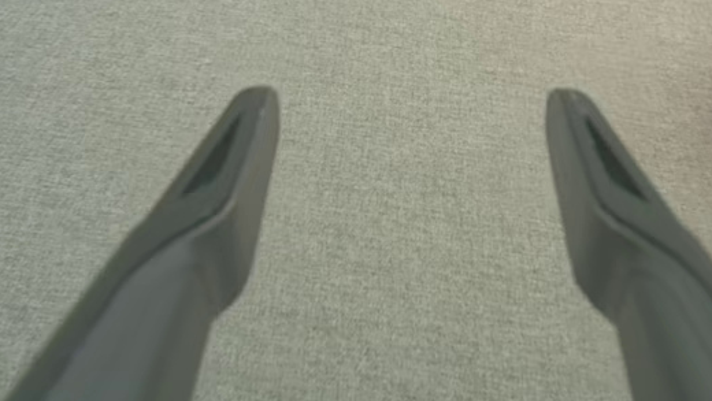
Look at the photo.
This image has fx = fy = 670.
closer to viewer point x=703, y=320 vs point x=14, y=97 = point x=703, y=320
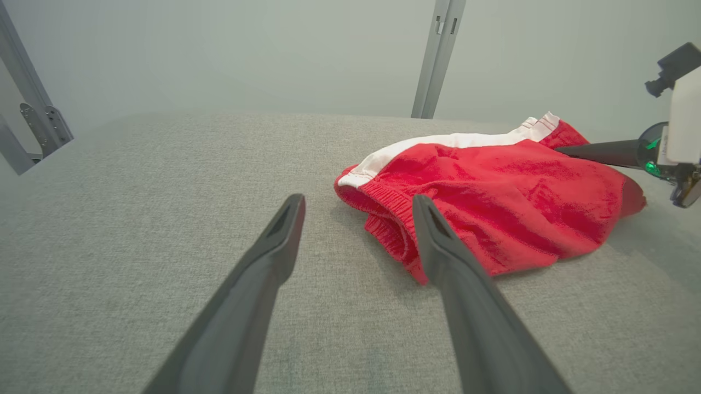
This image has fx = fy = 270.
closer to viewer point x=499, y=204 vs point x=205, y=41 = point x=499, y=204
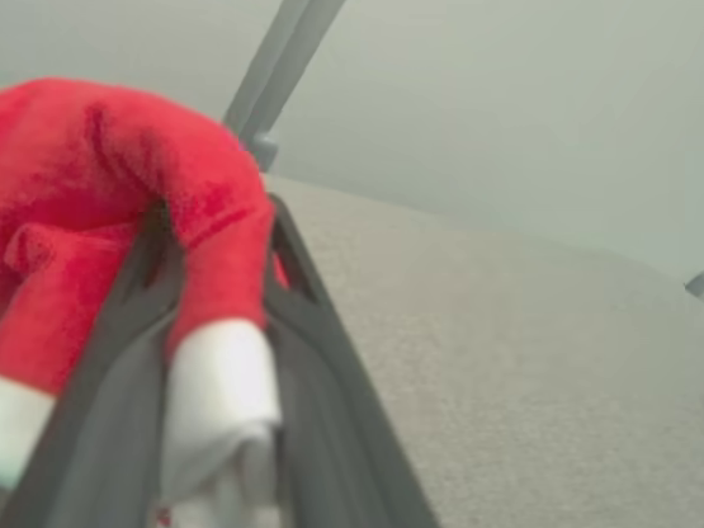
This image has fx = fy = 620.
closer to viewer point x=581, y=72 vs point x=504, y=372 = point x=504, y=372
